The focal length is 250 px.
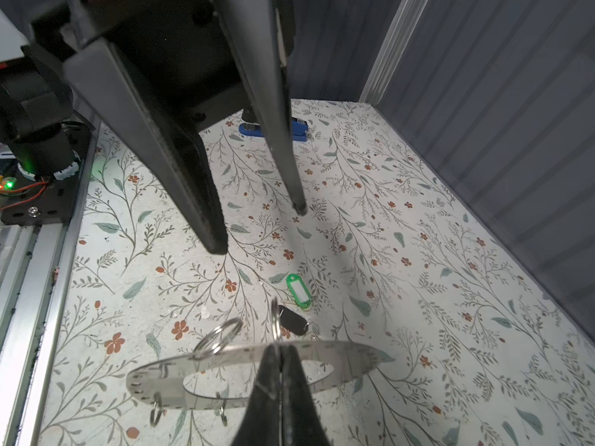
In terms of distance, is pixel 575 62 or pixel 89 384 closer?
pixel 89 384

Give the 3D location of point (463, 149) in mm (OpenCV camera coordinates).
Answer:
(385, -161, 606)

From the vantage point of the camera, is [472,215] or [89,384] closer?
[89,384]

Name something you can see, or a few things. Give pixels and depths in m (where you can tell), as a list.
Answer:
- white label [299, 290]: 0.342 m
- upright small split ring [275, 319]
- floral table [440, 270]: 0.436 m

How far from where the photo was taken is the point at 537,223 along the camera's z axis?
1.644ft

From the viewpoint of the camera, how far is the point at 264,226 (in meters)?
0.395

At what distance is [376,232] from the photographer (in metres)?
0.453

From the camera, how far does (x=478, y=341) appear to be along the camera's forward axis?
37.4cm

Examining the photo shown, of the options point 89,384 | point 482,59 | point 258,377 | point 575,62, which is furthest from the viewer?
point 482,59

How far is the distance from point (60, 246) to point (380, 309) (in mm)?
430

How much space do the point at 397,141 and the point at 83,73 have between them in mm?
710

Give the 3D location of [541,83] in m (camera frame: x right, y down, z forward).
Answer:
(0.434, -0.234, 0.473)

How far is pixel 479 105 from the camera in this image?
0.565 m

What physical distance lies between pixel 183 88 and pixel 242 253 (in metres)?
0.262

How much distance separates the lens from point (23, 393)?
0.695 ft

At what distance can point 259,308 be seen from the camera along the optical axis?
31.5cm

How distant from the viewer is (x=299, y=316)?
32.0 centimetres

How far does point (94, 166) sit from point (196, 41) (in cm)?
40.0
